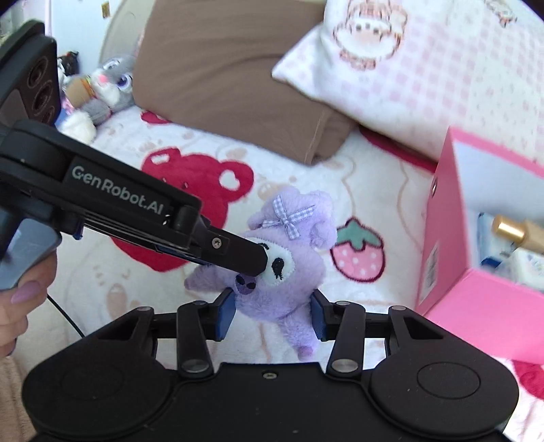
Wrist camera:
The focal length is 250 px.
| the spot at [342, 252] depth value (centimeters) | 26.3 |
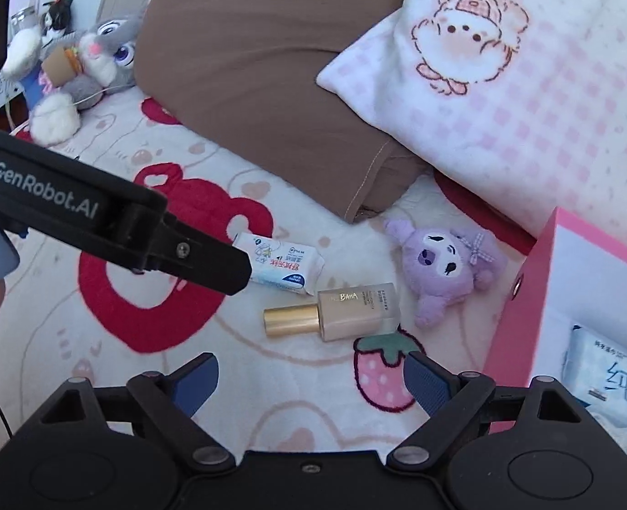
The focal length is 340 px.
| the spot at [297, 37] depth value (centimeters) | 36.1 |
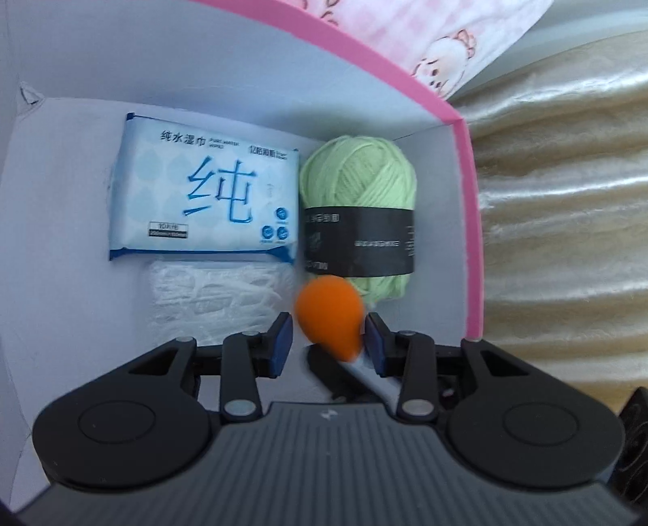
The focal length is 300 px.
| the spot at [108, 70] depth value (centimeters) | 10.2 |
